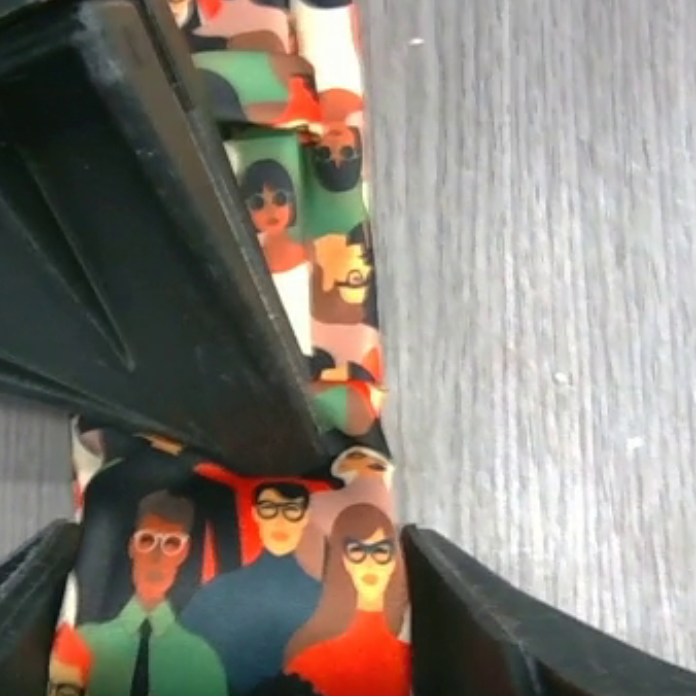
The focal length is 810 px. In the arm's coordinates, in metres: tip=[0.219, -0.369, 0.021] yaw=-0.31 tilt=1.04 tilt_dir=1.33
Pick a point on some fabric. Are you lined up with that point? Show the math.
Fabric: pixel (233, 629)
Spot straight below the gripper: (247, 546)
Error right in the picture ≈ 0.001 m
Error up in the picture ≈ -0.013 m
Picture right, in the arm's axes = (cos(yaw), sin(yaw)) = (cos(-0.31), sin(-0.31)) = (0.952, -0.305)
Picture up, in the arm's axes = (-sin(yaw), cos(yaw)) = (0.305, 0.952)
Move = error right × picture right + error up × picture up = 0.001 × (0.952, -0.305) + (-0.013) × (0.305, 0.952) = (-0.003, -0.013) m
Goal = tip + move = (0.219, -0.369) + (-0.003, -0.013) = (0.216, -0.382) m
Length of the move = √((-0.003)² + (-0.013)²) = 0.013 m
Lined up (within 0.02 m)? 0.013 < 0.02, so yes
